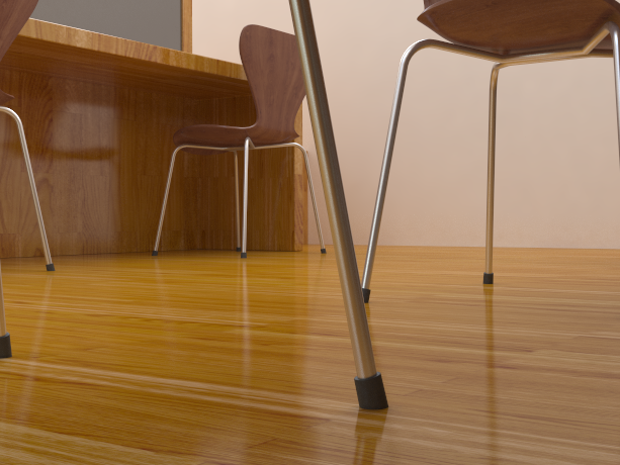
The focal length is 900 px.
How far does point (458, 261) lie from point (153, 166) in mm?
1292

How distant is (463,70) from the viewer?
3556mm

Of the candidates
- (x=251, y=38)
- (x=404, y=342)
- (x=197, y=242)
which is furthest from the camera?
(x=197, y=242)

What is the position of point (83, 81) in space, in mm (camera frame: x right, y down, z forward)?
(-727, -486, 2902)

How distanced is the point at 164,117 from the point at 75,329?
2.35m

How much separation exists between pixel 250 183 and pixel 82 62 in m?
0.85

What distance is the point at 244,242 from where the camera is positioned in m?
2.60

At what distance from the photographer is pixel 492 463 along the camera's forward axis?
412mm

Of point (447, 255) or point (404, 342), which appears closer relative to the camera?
point (404, 342)

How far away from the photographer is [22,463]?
1.38ft

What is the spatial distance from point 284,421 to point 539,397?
0.17 metres

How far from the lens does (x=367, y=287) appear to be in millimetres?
1203

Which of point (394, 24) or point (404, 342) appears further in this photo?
point (394, 24)

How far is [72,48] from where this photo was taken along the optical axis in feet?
7.67

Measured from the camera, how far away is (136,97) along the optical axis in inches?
122

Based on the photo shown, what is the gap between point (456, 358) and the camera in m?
0.72

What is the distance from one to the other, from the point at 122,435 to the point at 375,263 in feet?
5.93

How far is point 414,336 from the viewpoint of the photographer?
2.82ft

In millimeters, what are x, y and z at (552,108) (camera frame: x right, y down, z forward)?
(914, -467, 3346)

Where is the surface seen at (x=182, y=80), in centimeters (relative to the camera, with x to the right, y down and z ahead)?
(-41, -49, 288)

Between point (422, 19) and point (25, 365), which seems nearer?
point (25, 365)

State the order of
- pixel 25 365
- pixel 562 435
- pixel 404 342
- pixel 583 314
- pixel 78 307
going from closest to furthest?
pixel 562 435
pixel 25 365
pixel 404 342
pixel 583 314
pixel 78 307

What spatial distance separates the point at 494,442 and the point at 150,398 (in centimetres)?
23
